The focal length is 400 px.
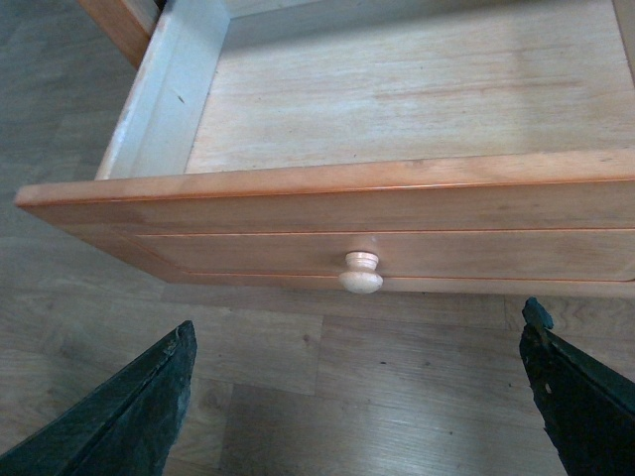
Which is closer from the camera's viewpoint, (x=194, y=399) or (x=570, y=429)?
(x=570, y=429)

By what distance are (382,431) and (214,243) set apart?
377 mm

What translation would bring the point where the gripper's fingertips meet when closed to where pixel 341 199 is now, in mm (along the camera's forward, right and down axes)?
(70, 2, -41)

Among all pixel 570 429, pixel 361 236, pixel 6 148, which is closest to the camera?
pixel 570 429

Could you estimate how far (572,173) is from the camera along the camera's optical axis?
0.139 meters

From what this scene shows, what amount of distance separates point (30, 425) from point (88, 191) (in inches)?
25.63

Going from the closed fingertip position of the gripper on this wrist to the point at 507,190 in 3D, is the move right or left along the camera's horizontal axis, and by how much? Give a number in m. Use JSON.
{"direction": "right", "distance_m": 0.064}

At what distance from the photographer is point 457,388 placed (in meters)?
0.490

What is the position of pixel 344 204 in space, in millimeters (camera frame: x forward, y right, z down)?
(174, 12, -17)

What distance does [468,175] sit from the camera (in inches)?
5.85

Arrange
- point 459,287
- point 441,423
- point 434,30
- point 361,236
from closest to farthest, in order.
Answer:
point 361,236
point 459,287
point 434,30
point 441,423

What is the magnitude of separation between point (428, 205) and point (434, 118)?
0.513 ft

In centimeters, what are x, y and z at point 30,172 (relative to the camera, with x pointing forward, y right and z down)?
(92.6, -68.1, -16.8)

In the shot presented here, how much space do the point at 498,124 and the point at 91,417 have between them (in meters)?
0.293

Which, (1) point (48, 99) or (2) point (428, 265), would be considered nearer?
(2) point (428, 265)

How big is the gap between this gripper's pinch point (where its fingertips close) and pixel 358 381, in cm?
45.9

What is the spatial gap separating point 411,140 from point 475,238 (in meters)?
0.127

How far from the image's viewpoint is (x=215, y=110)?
0.361 m

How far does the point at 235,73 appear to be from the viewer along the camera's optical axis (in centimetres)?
37.3

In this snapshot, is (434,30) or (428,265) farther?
(434,30)

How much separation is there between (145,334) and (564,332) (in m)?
0.614

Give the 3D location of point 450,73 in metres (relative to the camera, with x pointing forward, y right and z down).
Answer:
(0.307, 0.104, -0.132)

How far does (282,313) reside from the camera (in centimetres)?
59.8

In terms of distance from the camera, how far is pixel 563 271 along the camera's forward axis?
0.707ft

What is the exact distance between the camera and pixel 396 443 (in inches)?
19.10

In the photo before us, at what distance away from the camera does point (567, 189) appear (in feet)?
0.474

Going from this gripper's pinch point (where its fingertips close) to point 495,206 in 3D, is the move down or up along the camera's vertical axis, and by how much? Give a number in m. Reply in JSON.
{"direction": "up", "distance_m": 0.037}
